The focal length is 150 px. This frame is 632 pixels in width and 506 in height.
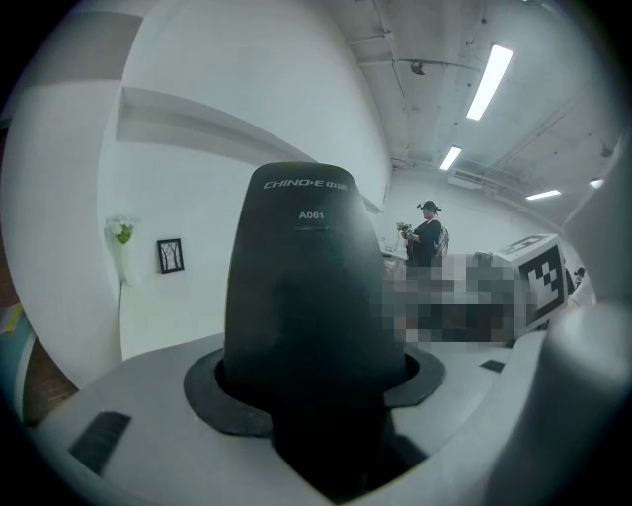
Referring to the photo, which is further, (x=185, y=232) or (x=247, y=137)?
(x=247, y=137)

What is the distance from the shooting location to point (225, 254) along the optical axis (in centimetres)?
79.8

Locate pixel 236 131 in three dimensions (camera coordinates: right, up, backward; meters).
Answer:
(-0.425, 0.637, -0.602)

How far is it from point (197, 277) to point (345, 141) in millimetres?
1663

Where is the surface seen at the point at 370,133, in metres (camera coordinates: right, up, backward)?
(0.816, 1.794, -1.831)

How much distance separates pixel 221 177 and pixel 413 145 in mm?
3911

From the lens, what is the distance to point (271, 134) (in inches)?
25.48

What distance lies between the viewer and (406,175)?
3.95 meters

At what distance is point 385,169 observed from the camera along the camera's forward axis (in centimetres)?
328.4

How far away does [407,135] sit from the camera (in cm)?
232.8

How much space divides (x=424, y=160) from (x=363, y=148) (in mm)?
2745

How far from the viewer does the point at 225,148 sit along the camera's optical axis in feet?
1.98

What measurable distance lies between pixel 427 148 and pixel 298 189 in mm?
4200

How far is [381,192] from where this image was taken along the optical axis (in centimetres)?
345.5

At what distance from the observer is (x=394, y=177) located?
13.568ft

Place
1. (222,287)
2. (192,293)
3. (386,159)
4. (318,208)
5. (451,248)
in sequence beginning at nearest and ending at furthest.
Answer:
(318,208)
(192,293)
(222,287)
(386,159)
(451,248)

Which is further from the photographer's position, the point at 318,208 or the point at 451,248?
the point at 451,248
